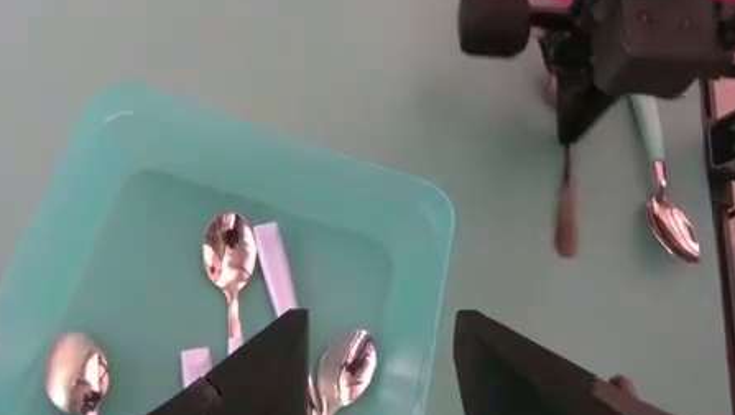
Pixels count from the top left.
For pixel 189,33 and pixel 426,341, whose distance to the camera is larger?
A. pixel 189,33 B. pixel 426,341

A

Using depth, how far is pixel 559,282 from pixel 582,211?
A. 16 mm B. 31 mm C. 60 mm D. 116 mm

C

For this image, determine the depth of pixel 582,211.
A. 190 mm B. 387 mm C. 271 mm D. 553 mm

B

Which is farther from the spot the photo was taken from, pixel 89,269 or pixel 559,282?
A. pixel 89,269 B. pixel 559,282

B

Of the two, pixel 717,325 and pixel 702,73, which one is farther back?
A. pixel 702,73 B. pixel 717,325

B

